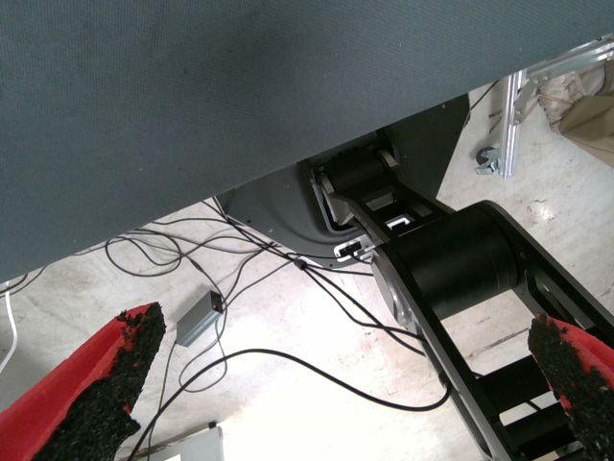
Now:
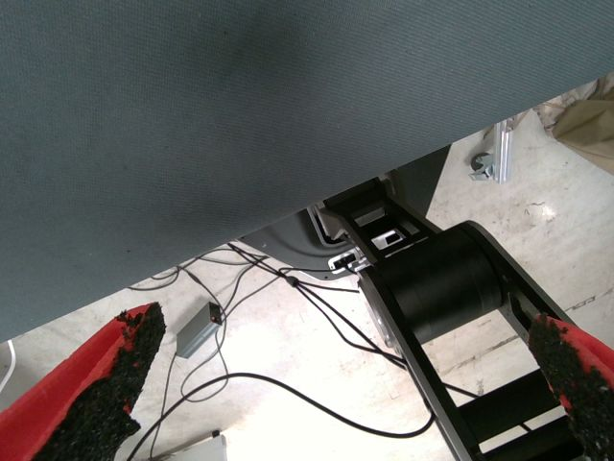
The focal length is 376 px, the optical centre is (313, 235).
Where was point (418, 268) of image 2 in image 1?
[435, 244]
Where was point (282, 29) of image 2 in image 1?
out of view
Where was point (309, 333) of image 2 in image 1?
[309, 325]
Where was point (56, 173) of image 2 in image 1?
[115, 73]
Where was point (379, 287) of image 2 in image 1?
[395, 263]
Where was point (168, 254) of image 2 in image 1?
[217, 178]
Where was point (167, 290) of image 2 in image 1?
[168, 277]
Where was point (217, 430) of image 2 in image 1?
[214, 422]
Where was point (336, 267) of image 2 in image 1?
[341, 255]
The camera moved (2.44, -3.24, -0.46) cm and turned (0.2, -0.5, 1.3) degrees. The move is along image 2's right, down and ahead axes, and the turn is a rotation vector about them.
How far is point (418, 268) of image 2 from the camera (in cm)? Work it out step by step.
Match in image 1: (435, 244)
Lens distortion: small
Without the rotation = (435, 244) rotated by (-0.2, 0.5, -1.3) degrees = (439, 243)
Disparity in y = 243 - 268 = -25 px
Pixels from centre = 243 - 235 = 8 px
Depth = (focal length × move down - pixels from centre × move ahead) / disparity = (376 × (-3.24) - 8 × (-0.46)) / (-25) = (-1218.24 - (-3.68)) / (-25) = -1214.56 / (-25) = 48.6 cm
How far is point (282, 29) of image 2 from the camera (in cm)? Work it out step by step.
Match in image 1: out of view, so can't triangulate
Depth ≈ 13.0 cm
